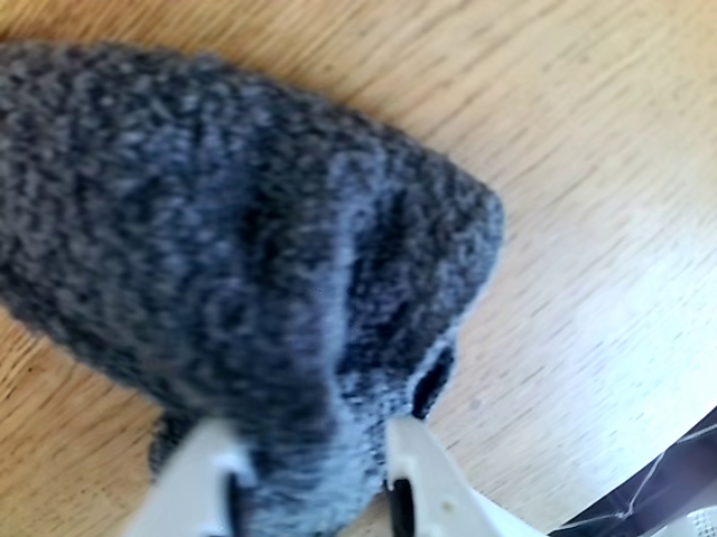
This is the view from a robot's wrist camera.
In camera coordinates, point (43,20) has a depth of 9 centimeters.
